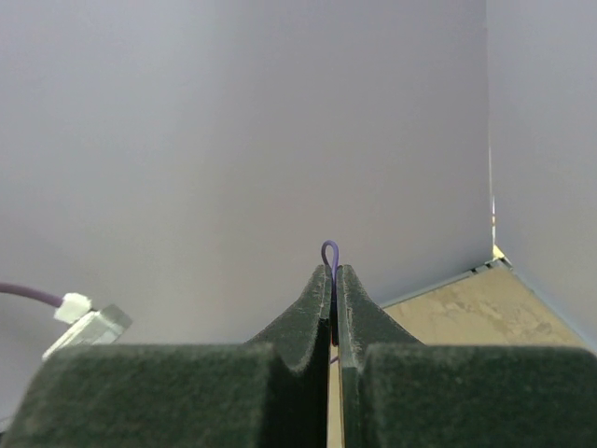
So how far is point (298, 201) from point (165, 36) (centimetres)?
Roughly 27.7 cm
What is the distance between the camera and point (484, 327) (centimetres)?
Roughly 59.6 cm
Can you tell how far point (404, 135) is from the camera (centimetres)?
Roughly 60.6 cm
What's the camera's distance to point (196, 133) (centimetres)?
Roughly 55.9 cm
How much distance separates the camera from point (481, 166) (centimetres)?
Roughly 65.5 cm
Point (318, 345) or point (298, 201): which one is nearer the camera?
Point (318, 345)
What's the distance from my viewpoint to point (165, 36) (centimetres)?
Roughly 49.9 cm
